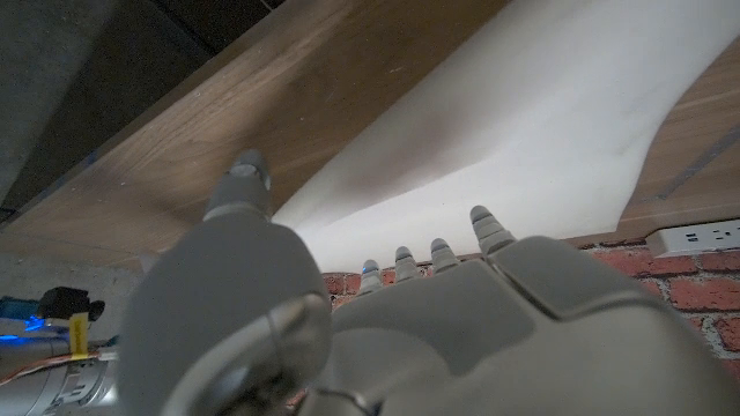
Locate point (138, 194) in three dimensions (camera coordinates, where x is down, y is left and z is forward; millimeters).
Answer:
(-26, 316, 359)

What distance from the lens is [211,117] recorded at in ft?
0.751

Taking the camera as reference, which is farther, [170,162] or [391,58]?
[170,162]

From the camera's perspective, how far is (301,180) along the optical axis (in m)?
0.294

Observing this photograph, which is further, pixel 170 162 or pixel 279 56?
pixel 170 162

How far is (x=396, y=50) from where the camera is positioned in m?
0.174

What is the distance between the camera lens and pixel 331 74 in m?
0.191

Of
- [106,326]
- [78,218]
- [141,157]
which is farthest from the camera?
[106,326]

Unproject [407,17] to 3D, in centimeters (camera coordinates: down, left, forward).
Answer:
(-11.0, -2.6, 15.6)

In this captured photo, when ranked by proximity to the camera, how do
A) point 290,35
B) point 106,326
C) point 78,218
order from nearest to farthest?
1. point 290,35
2. point 78,218
3. point 106,326

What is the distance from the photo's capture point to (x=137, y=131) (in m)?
0.246

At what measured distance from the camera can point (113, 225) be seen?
18.32 inches

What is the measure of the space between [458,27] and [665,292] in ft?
2.488

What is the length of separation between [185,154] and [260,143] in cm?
8.8

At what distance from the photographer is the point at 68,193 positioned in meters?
0.354

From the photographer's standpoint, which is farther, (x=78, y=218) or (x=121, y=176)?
(x=78, y=218)

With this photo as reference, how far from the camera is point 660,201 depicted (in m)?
0.407

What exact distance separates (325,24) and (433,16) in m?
0.066

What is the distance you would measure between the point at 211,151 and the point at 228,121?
5.8 centimetres

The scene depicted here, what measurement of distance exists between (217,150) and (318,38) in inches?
6.63

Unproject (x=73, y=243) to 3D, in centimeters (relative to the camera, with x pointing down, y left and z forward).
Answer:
(5.6, 62.2, 55.0)

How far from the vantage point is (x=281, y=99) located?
212mm

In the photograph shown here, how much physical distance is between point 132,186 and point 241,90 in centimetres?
25.4
